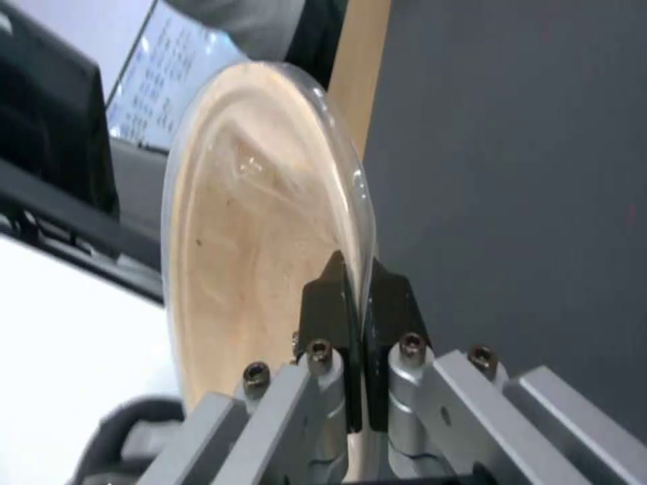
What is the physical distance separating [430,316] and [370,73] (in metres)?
0.416

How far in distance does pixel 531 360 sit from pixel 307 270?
0.458 feet

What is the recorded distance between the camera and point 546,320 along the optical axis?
19.3 cm

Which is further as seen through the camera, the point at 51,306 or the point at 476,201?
the point at 51,306

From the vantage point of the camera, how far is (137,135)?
239.7 centimetres

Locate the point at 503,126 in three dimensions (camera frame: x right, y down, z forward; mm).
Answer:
(150, -74, 269)

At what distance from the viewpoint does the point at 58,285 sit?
0.487 meters

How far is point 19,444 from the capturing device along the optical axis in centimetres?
43.7

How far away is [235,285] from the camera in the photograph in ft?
0.687

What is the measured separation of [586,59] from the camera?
220 millimetres

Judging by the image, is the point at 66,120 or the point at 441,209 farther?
the point at 66,120

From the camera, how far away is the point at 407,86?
0.446m

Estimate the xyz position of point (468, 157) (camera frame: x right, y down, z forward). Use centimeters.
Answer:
(13.3, -5.9, 29.6)

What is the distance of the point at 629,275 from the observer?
0.164 metres

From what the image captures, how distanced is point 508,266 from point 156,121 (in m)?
2.725

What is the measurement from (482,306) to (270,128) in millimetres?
177

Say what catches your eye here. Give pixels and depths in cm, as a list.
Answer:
- bowl [249, 221]: 19.9 cm

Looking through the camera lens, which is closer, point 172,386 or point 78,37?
point 172,386
